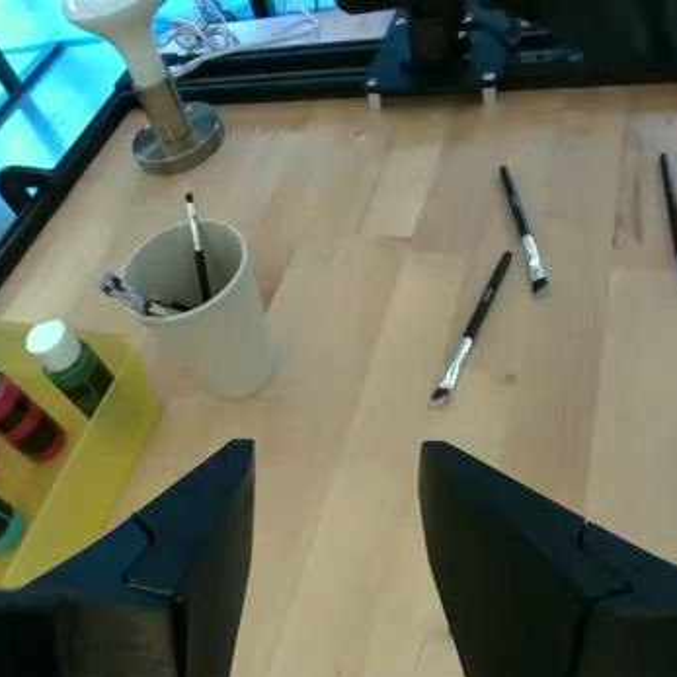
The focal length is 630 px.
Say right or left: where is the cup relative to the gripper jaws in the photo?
Left.

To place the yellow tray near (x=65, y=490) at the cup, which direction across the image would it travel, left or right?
Right.

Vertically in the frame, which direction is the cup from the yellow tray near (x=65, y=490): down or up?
Up.

